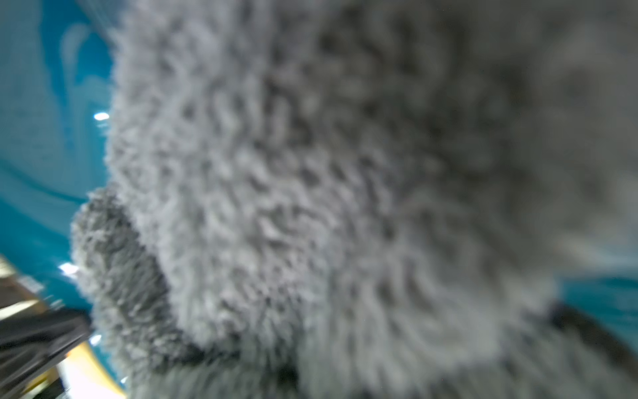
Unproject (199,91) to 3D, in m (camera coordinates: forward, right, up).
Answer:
(0.063, -0.033, 0.028)

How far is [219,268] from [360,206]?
4.3cm

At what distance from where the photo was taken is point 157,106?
67 millimetres

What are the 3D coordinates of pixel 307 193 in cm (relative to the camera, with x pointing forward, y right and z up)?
(6.1, -0.2, 0.1)

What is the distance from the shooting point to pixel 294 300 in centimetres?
6.5

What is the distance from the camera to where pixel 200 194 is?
0.065 meters

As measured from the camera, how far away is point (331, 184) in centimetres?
6.0

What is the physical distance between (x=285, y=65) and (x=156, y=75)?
4.1cm

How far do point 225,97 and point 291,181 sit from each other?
0.092 ft

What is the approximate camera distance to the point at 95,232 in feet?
0.224

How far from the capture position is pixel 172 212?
0.215 ft

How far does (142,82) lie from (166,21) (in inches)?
0.72

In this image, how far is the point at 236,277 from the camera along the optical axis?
64 mm

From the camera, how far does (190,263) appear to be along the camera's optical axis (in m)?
0.065

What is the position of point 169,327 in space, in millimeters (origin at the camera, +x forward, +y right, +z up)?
(65, -42, -35)

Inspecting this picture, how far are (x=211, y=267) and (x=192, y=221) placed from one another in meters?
0.014

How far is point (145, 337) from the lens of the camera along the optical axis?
0.064 metres
